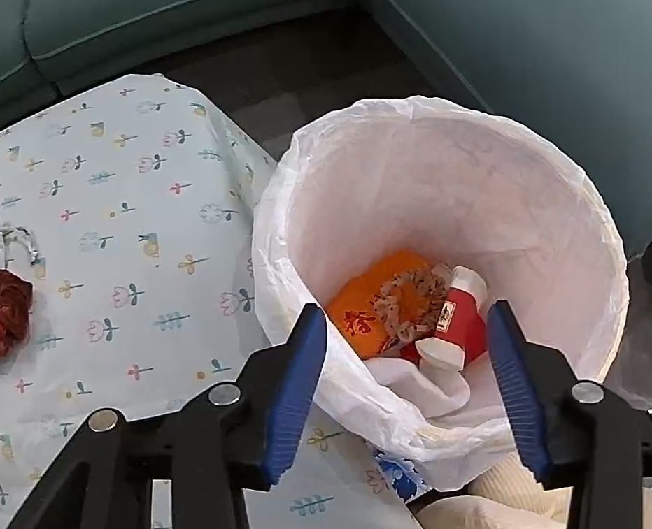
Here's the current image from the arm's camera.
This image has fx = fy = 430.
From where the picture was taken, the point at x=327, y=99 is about 37.0 inches away.
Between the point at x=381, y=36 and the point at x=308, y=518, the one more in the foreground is the point at x=308, y=518.
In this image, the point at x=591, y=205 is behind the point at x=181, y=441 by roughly 7.9 inches.
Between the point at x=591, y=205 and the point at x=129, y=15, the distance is 29.4 inches.
